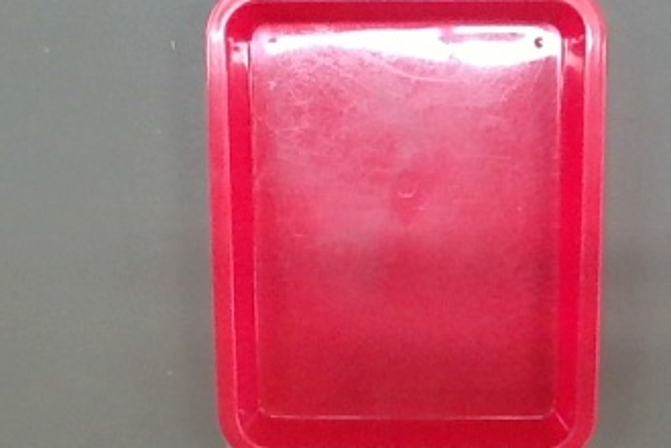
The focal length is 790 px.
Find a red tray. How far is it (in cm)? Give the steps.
Pixel: (407, 131)
Edges: (212, 224), (598, 224)
Apparent size = 598 − 212 = 386 px
Physical size ≈ 26.3 cm
Distance from the camera = focal length × physical size ÷ apparent size = 790 × 26.3 ÷ 386 = 53.8 cm
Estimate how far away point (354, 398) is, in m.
0.576
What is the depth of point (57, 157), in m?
0.562
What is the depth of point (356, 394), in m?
0.576
